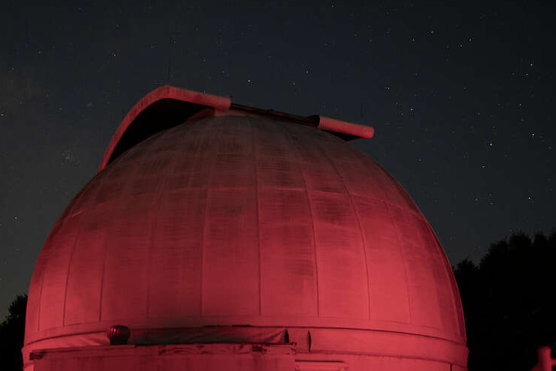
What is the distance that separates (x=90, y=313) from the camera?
19569 millimetres

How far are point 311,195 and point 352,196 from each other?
1.21 m

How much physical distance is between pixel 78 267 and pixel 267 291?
5166 mm

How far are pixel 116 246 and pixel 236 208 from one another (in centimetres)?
317

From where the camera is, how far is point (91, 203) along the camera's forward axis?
21.6 metres

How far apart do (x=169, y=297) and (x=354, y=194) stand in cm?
558

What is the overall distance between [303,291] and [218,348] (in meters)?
3.65

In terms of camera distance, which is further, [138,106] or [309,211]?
[138,106]

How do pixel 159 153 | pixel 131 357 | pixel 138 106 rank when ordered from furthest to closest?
pixel 138 106 → pixel 159 153 → pixel 131 357

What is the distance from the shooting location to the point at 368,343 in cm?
1919

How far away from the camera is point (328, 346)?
61.5 feet

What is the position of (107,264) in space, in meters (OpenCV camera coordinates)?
(-4.26, 1.98, 19.67)

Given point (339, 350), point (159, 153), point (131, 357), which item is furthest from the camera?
point (159, 153)

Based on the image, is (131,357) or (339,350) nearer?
(131,357)

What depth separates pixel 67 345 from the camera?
20.1 metres

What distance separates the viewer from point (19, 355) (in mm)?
50837

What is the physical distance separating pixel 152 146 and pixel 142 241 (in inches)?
172

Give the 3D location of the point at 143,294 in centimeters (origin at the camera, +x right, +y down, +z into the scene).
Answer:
(-323, 262, 1894)

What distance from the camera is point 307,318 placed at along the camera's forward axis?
18721 mm

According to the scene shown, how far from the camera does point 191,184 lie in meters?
20.3

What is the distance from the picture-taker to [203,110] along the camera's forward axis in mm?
25535

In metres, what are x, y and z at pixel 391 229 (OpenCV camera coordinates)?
(2.92, 1.14, 20.88)

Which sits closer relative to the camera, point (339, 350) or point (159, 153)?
point (339, 350)
